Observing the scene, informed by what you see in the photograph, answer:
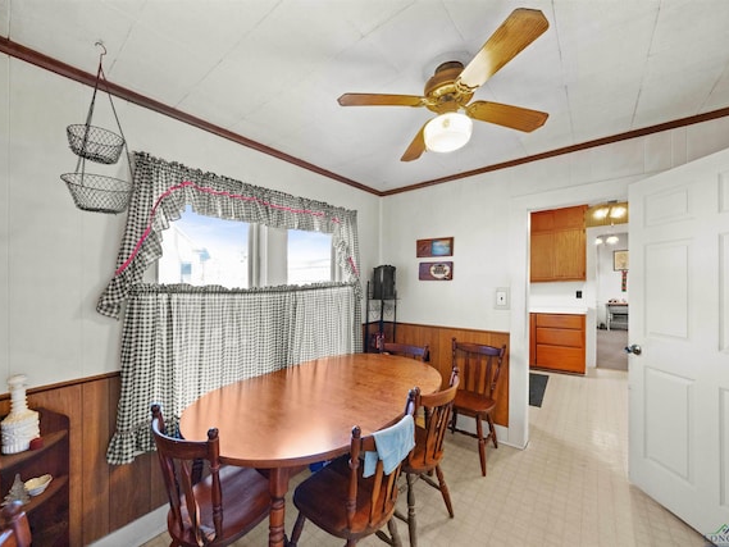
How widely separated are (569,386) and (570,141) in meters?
3.37

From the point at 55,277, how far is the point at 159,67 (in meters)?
1.17

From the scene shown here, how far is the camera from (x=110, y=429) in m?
1.63

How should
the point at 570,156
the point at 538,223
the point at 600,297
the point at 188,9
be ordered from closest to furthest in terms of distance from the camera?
the point at 188,9, the point at 570,156, the point at 538,223, the point at 600,297

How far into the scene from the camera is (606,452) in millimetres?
2681

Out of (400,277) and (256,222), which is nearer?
(256,222)

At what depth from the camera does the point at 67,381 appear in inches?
58.8

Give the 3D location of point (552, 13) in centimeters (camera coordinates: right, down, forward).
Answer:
(75, -105, 129)

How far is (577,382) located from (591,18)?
457 cm

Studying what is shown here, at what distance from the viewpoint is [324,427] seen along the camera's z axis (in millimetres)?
1426

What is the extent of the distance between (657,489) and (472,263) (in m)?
1.99

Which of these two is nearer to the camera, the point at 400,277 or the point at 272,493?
the point at 272,493

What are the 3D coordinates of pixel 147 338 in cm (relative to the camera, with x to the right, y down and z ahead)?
(-120, 36, 168)

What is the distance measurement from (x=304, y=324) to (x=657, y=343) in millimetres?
2474

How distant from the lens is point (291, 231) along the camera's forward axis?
271cm

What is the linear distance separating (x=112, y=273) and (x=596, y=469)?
3.55 m

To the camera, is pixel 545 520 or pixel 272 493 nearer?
pixel 272 493

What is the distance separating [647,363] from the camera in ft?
7.15

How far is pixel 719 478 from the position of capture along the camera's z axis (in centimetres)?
177

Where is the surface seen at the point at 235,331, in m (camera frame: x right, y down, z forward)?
(-0.89, 0.39, 2.11)

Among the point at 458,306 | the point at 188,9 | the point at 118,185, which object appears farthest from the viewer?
the point at 458,306

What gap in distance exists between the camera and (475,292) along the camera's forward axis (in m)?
3.07

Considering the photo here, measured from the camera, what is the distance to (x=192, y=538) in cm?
116
